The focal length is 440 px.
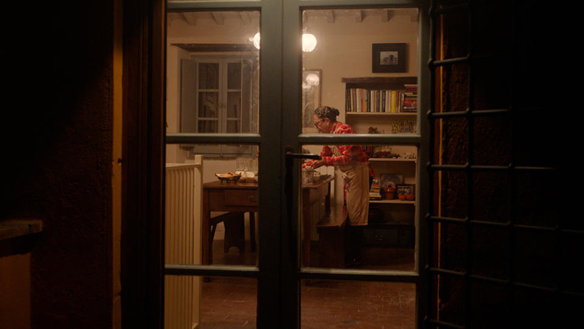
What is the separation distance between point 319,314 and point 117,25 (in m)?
2.55

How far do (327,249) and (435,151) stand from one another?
2.50 meters

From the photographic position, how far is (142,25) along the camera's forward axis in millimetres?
1539

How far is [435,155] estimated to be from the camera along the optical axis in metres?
1.49

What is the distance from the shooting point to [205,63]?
252 inches

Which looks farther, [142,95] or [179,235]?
[179,235]

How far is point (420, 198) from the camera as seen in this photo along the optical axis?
1559 millimetres

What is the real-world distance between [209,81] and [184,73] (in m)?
0.37

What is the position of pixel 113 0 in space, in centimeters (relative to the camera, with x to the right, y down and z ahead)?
(-60, -55, 147)

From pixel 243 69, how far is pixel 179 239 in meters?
4.48

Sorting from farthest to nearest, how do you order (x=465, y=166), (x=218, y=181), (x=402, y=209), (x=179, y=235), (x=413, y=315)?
(x=402, y=209) → (x=218, y=181) → (x=413, y=315) → (x=179, y=235) → (x=465, y=166)

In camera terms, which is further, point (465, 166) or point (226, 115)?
point (226, 115)

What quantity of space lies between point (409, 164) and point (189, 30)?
3788 mm

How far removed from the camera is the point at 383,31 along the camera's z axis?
246 inches

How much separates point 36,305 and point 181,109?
507 centimetres

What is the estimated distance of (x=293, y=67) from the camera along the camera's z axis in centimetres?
165

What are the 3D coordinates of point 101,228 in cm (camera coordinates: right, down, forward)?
(-64, 22, 146)

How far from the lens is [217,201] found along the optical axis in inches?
152

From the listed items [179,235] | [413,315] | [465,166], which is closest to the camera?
[465,166]

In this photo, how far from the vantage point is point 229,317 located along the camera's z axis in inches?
127

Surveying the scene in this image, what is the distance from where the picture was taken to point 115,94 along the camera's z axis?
1.48 m

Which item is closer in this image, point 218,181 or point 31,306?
point 31,306

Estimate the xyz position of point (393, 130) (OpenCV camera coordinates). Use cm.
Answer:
(144, -49, 619)
